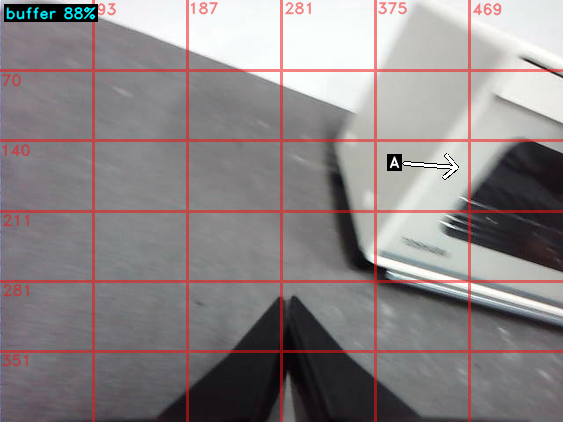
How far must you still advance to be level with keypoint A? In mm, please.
166
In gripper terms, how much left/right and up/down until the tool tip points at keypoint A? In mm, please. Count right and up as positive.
[116, 2]
